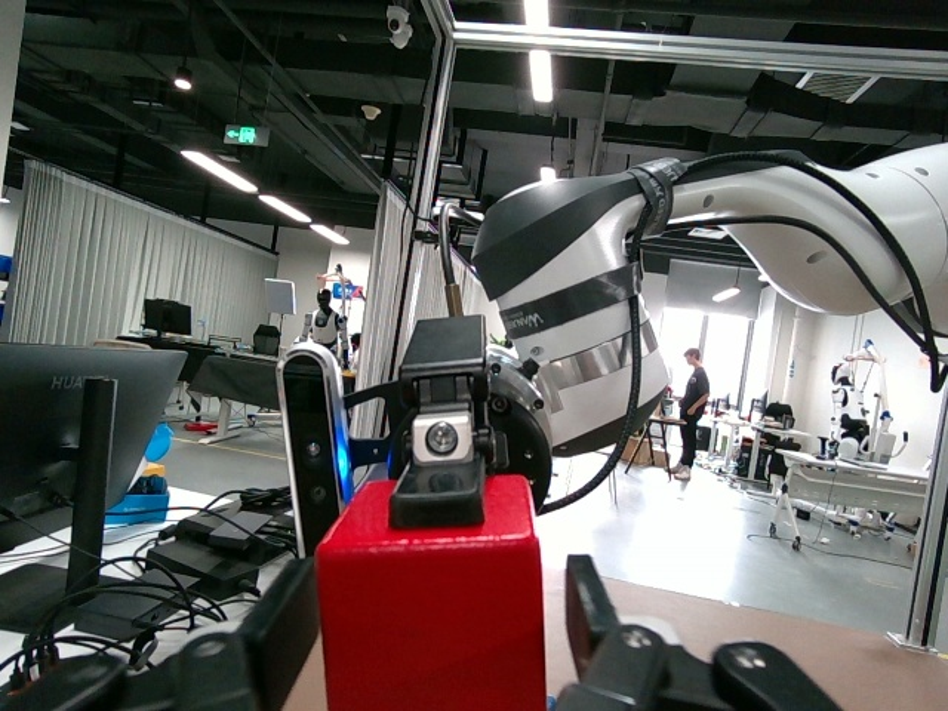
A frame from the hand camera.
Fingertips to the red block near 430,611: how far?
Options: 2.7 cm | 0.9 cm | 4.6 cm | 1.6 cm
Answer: 2.7 cm
